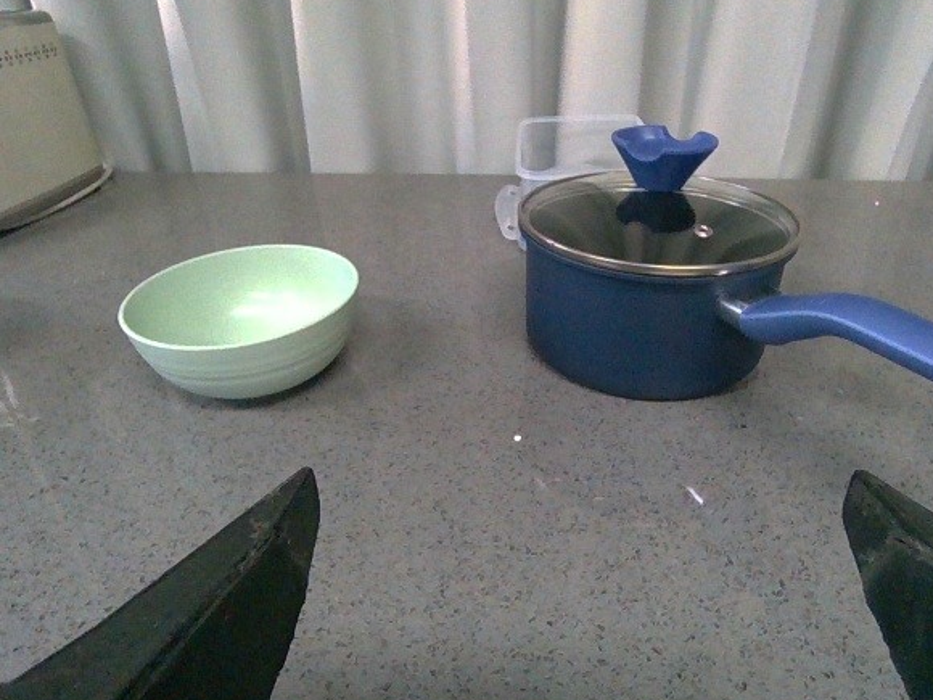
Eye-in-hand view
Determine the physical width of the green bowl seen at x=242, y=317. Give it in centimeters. That'd be about 12.3cm.
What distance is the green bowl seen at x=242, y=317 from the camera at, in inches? It's roughly 17.2in from the lens.
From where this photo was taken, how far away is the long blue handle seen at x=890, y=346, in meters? It's about 0.263m away.
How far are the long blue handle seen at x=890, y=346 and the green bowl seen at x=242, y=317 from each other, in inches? Roughly 15.1in.
